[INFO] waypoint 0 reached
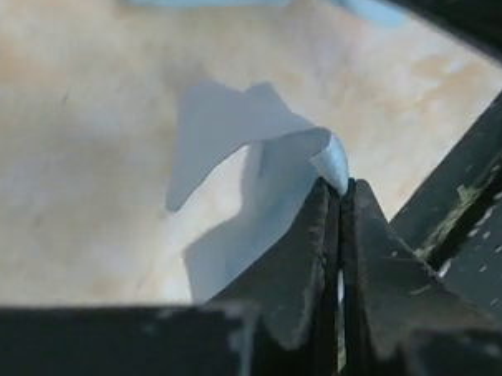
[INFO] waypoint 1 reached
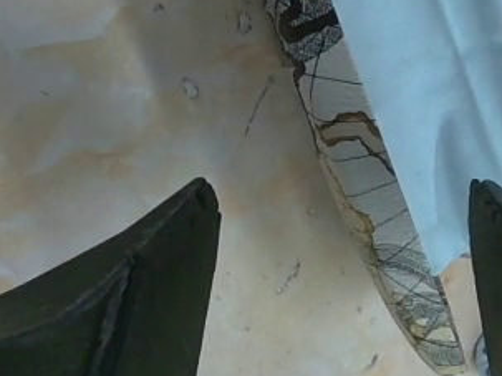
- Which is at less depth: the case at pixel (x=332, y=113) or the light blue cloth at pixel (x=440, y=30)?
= case
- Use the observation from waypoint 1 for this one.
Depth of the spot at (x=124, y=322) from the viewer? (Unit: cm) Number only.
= 9.2
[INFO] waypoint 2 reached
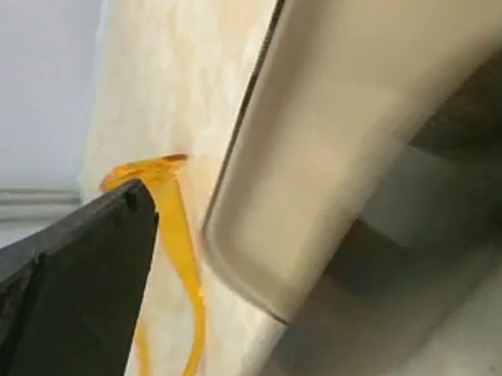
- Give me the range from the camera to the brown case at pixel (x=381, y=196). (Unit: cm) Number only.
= 9.9
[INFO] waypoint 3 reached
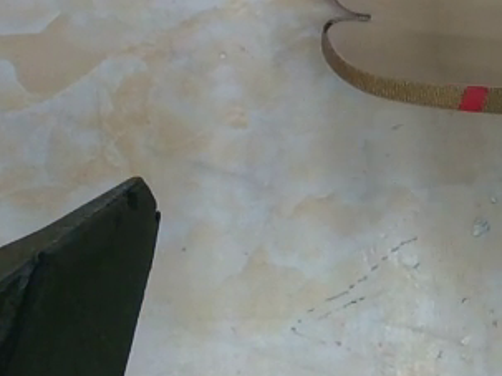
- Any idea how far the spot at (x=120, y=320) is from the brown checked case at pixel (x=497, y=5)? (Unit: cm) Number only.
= 22.8
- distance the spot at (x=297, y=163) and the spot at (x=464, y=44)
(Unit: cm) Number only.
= 9.4
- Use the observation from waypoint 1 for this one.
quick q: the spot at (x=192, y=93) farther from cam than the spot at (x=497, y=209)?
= yes
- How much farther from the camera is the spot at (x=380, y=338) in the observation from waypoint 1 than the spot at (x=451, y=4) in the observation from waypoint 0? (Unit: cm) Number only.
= 4.2
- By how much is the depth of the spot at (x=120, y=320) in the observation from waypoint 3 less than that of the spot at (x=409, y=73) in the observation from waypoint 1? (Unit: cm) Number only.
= 6.3
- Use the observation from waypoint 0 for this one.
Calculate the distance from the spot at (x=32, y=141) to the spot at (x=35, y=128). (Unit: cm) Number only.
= 0.6
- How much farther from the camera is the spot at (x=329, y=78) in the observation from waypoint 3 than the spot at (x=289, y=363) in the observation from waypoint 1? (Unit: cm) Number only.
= 6.7
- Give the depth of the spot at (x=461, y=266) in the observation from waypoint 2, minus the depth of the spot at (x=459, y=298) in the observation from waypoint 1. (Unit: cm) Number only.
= -12.1
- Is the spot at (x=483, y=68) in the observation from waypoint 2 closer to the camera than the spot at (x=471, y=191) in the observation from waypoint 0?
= yes
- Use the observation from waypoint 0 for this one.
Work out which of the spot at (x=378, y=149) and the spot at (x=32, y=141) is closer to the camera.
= spot at (x=32, y=141)
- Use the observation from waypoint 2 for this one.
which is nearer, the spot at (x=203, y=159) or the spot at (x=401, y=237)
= spot at (x=401, y=237)
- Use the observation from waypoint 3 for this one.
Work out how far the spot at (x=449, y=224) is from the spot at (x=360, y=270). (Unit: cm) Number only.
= 4.7
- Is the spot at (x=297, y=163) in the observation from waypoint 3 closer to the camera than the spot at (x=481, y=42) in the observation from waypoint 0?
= no
